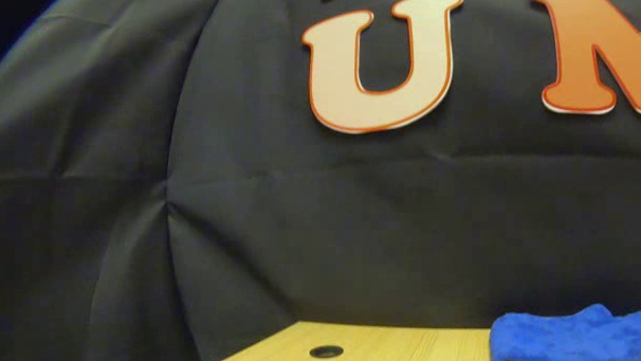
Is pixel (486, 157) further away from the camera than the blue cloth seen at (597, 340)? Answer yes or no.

yes

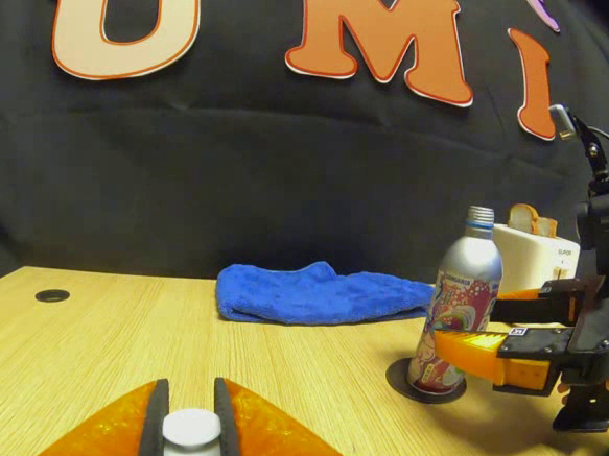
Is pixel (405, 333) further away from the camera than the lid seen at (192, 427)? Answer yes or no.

yes

